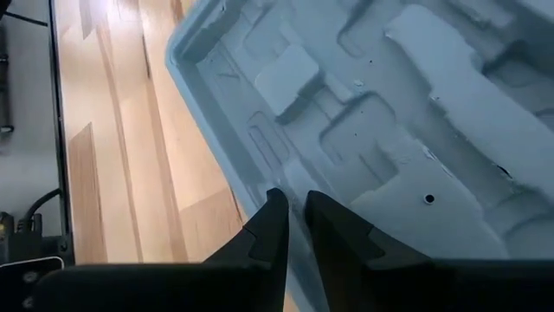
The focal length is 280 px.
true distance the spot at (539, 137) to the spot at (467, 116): 1.7 cm
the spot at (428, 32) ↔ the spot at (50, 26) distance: 40.7 cm
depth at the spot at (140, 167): 20.4 cm
